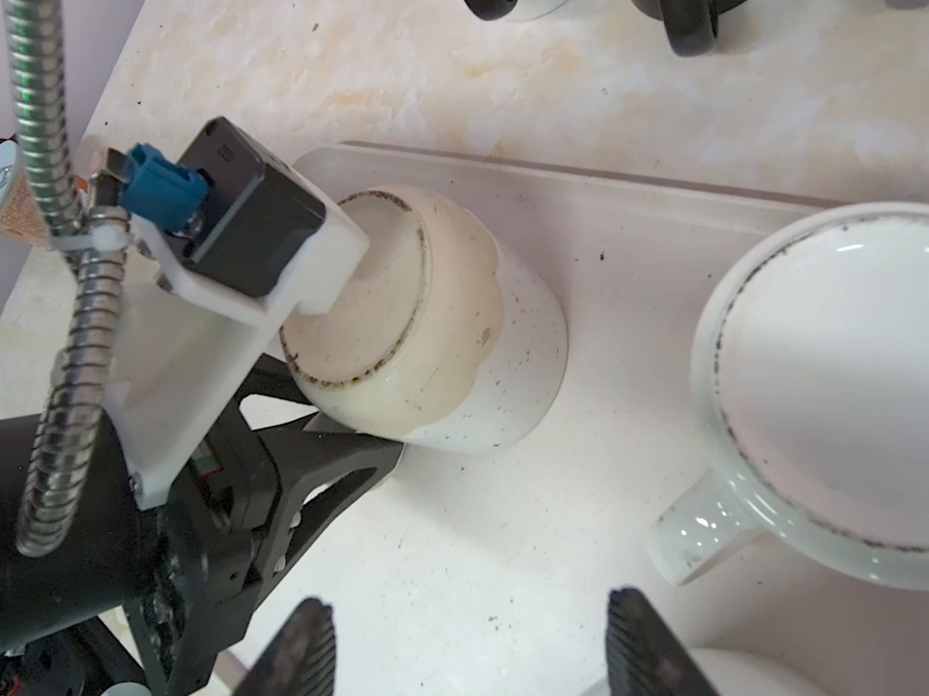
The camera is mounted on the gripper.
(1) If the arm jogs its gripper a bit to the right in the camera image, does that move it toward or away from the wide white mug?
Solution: Toward
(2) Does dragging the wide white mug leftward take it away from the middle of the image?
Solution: No
